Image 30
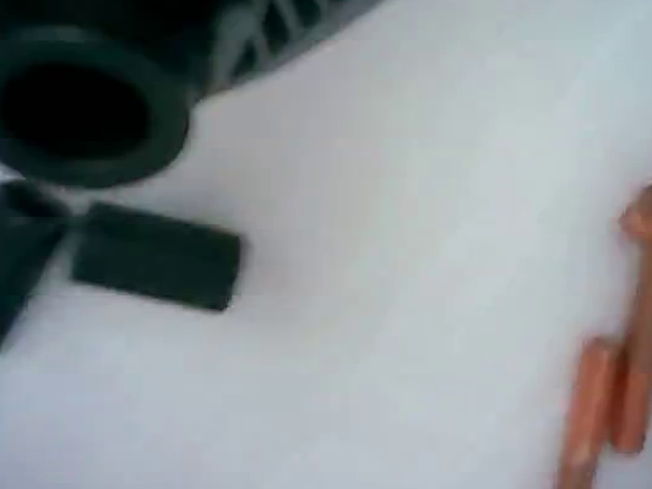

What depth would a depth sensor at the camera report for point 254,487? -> about 20.1 centimeters
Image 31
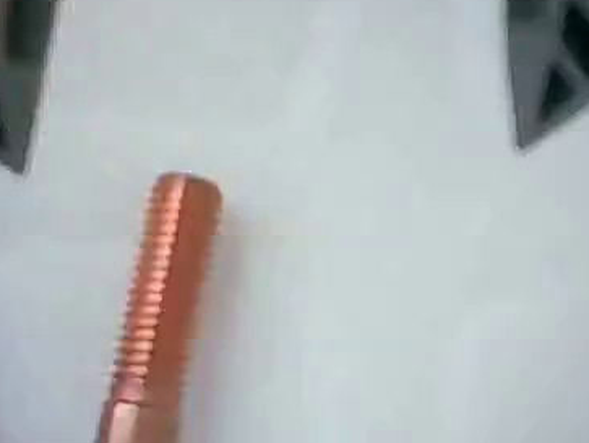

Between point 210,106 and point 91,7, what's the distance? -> about 4.4 centimeters
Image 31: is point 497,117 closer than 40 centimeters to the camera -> yes
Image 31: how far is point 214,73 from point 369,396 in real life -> about 10.4 centimeters
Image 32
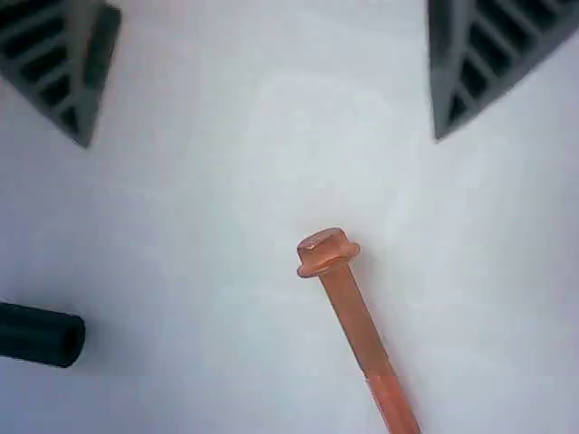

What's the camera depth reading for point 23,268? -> about 22.9 centimeters
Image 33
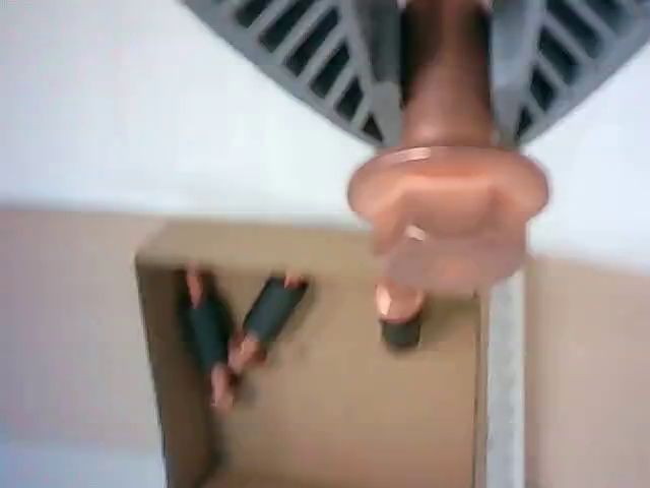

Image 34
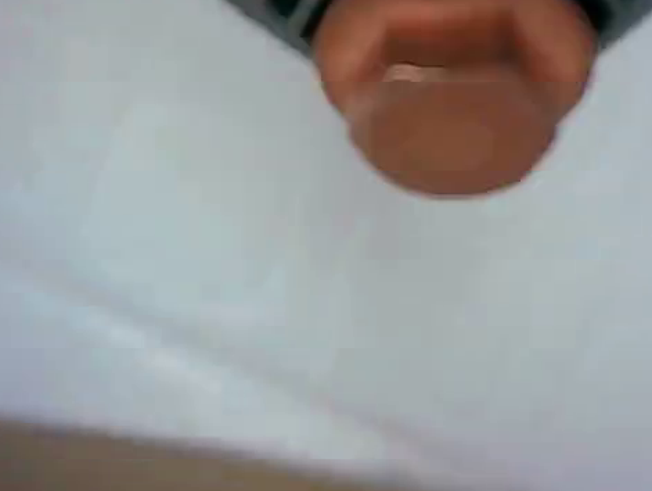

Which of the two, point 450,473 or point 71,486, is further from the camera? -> point 450,473
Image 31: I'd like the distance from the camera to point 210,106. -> about 21.6 centimeters
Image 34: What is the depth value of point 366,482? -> about 31.3 centimeters
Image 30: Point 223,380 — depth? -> about 20.2 centimeters
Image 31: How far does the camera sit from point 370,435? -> about 21.2 centimeters
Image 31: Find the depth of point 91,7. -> about 21.4 centimeters
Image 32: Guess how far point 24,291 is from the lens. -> about 22.8 centimeters
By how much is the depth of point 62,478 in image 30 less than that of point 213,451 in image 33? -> 13.3 centimeters
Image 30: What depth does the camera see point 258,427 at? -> about 20.2 centimeters
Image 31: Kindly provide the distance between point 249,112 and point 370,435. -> about 10.1 centimeters
